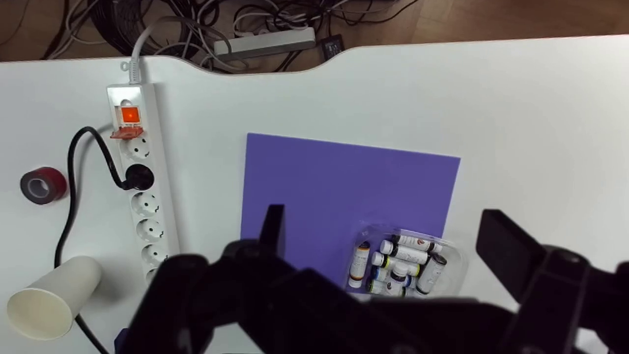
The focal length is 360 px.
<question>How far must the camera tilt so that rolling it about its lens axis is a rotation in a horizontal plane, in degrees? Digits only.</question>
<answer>19</answer>
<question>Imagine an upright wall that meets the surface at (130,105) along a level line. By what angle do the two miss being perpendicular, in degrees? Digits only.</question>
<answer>7</answer>
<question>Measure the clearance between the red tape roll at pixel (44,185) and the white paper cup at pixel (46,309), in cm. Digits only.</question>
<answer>9.6</answer>
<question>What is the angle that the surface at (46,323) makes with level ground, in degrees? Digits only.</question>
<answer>16</answer>
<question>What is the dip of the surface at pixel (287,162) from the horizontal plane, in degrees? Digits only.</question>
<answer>0</answer>
